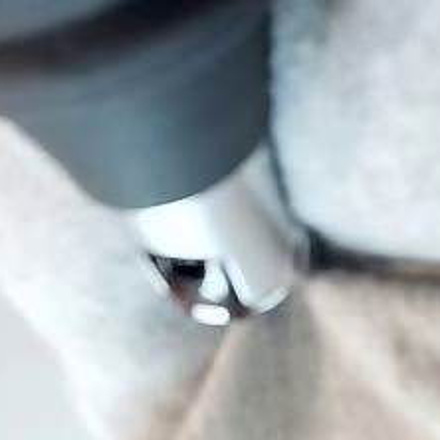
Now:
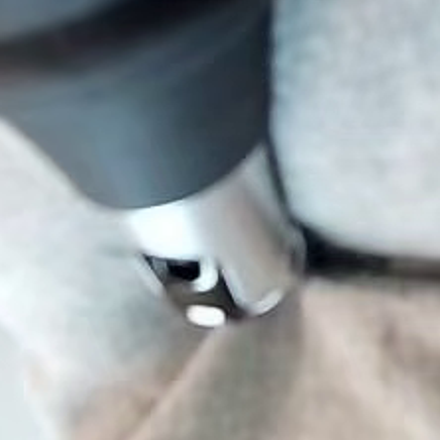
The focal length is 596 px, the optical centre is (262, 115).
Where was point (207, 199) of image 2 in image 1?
moved
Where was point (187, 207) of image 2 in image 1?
moved
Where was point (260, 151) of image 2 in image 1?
moved
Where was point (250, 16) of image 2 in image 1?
on the gripper
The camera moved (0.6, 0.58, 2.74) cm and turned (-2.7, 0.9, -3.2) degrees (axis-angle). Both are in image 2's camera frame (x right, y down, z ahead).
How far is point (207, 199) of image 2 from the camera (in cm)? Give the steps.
Match in image 1: it moved, so can't triangulate
Depth ≈ 8.2 cm
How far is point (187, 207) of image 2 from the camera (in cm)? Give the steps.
Match in image 1: it moved, so can't triangulate
Depth ≈ 8.2 cm
